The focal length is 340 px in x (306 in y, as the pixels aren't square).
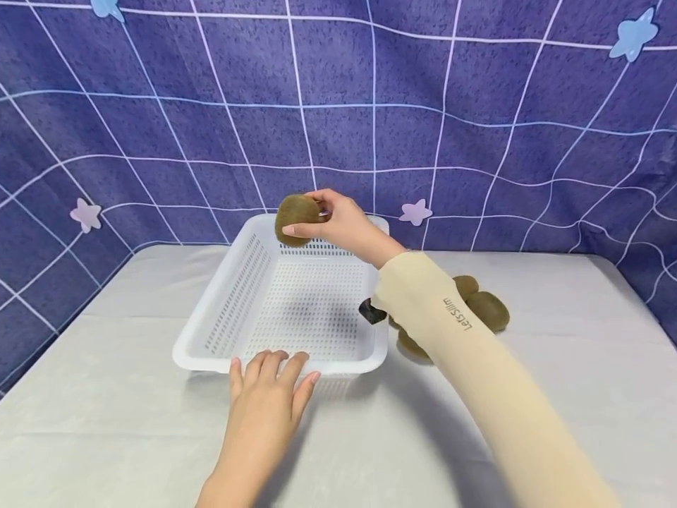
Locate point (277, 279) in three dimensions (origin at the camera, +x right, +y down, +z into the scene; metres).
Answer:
(-0.116, 0.054, 0.667)

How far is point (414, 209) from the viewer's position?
2.000ft

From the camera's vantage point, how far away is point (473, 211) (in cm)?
60.7

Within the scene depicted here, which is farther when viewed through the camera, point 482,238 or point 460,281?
point 482,238

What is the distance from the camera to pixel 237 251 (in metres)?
0.595

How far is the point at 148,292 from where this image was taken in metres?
0.675

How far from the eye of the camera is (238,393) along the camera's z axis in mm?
373

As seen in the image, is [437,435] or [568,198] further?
[568,198]

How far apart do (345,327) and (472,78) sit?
1.447 feet

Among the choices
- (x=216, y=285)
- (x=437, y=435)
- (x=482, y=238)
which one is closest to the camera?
(x=437, y=435)

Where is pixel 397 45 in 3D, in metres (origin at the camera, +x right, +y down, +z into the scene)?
(0.074, -0.286, 0.410)

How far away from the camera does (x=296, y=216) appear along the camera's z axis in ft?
1.398

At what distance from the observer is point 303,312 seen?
0.597 meters

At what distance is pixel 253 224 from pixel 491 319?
45.3 cm

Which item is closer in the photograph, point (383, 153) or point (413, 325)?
point (413, 325)

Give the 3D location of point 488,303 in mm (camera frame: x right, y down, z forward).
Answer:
(244, 90, 523)

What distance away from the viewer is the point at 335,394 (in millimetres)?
476

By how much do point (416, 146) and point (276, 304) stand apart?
0.384 metres

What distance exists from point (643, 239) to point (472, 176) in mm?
312

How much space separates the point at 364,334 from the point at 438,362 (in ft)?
0.787

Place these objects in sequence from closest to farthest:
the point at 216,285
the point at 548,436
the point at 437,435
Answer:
1. the point at 548,436
2. the point at 437,435
3. the point at 216,285

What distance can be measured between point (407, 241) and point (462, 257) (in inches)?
5.26

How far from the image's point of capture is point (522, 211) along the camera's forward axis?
58.7 cm
